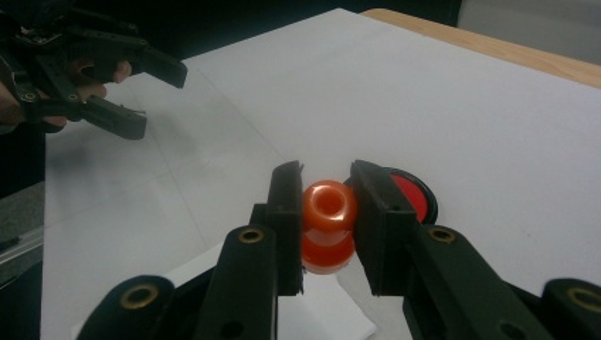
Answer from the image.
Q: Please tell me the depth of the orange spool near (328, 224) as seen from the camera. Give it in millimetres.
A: That's 89 millimetres.
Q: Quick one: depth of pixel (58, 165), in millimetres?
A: It's 312 millimetres away.
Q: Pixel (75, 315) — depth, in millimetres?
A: Estimated at 194 millimetres.
